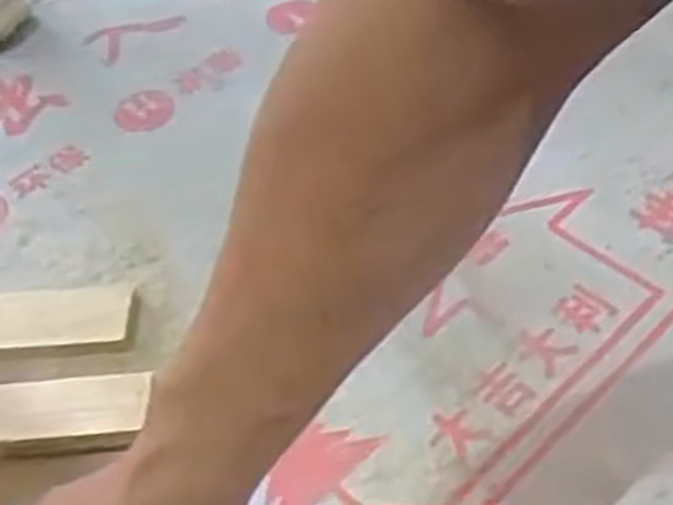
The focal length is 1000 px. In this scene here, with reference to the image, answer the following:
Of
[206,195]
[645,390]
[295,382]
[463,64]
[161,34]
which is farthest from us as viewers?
[161,34]

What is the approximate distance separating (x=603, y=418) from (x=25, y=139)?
52.0 cm

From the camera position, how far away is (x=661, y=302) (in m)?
0.682

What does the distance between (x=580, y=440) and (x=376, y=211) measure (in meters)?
0.340

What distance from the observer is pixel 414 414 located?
646 millimetres

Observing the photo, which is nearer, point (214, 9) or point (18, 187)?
point (18, 187)

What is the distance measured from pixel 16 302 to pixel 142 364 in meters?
0.114

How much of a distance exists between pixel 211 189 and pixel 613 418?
359 mm

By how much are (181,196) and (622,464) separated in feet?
1.281

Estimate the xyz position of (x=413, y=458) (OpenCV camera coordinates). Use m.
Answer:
(0.048, 0.130, 0.626)

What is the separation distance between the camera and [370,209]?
336mm

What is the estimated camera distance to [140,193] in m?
0.789

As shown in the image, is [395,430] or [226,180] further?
[226,180]

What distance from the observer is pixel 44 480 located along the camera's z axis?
63.0 cm

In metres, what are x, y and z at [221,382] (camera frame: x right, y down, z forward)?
(-0.044, 0.049, 0.383)

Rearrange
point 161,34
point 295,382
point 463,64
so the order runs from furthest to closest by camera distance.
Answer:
1. point 161,34
2. point 295,382
3. point 463,64

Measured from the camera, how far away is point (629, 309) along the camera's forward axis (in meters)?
0.680

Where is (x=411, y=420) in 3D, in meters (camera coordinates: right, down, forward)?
(0.049, 0.109, 0.644)

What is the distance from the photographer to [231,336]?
0.370 metres

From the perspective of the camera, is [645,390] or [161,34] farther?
[161,34]

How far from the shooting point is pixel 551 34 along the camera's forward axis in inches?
12.18

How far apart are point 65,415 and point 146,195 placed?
20.5cm

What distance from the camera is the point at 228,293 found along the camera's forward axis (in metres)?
0.360
